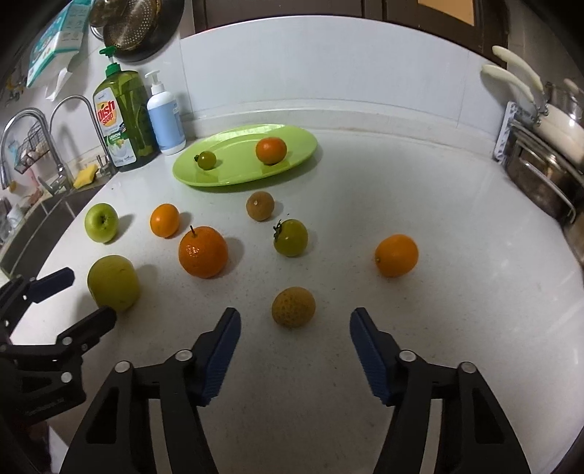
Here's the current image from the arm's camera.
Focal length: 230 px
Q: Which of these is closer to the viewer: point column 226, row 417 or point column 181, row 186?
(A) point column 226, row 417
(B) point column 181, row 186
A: A
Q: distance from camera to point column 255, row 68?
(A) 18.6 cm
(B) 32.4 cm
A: B
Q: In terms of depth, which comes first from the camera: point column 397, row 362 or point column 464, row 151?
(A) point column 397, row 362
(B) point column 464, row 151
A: A
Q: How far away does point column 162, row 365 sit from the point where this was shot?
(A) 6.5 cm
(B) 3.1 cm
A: A
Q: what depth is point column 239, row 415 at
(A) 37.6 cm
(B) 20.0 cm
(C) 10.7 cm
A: C
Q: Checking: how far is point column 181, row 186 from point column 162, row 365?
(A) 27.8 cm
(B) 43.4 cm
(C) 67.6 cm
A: A
